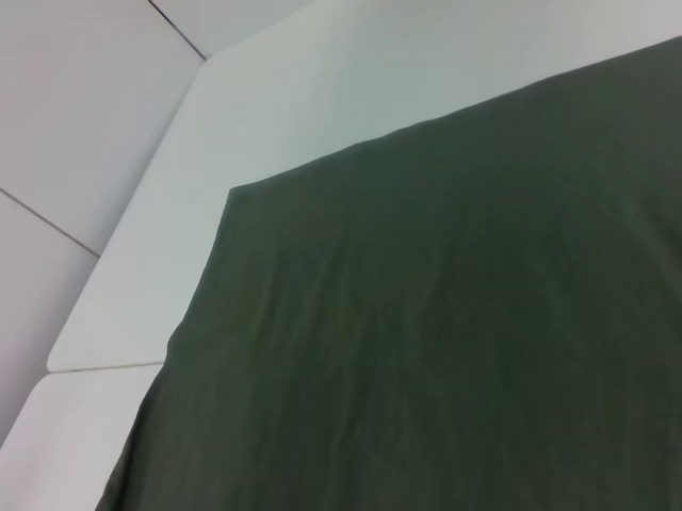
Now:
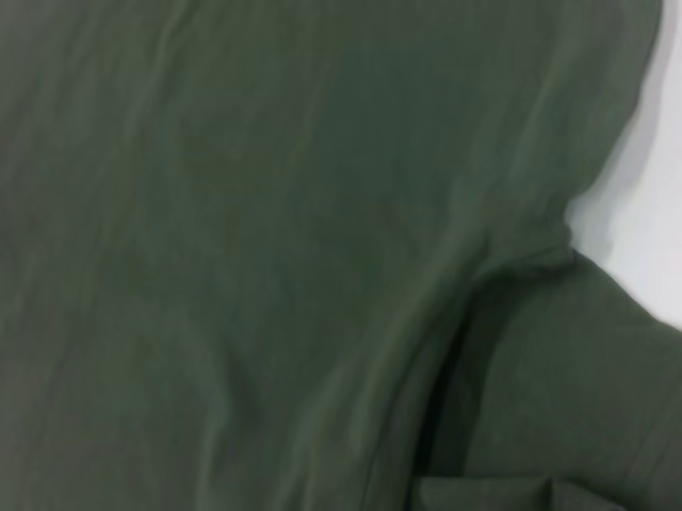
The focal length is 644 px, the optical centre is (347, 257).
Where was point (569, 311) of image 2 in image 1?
out of view
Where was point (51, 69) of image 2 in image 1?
[247, 475]
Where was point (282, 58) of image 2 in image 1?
[439, 468]
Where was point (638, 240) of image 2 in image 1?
out of view
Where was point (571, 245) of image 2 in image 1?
out of view
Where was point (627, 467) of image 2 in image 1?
out of view
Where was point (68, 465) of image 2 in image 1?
out of view
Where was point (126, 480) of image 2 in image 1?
out of view
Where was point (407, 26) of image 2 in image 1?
[542, 439]
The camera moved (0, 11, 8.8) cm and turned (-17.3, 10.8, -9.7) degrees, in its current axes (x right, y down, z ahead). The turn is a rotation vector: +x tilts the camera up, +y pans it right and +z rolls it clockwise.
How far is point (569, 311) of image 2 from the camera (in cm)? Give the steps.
Same point in image 1: out of view, so can't triangulate
Depth by eye ≈ 23.0 cm
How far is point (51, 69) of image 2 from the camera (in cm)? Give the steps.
Same point in image 1: (247, 475)
Lens distortion: small
Corrected for the turn = (247, 475) rotated by (17.3, -10.8, 9.7) degrees = (106, 249)
Disparity in y = 249 - 69 = 180 px
Pixels from centre = 249 - 257 = -8 px
Depth = (focal length * move down - pixels from centre * move ahead) / disparity = (644 * 11 - (-8) * 8.8) / 180 = (7084 - (-70.4)) / 180 = 7154.4 / 180 = 39.7 cm
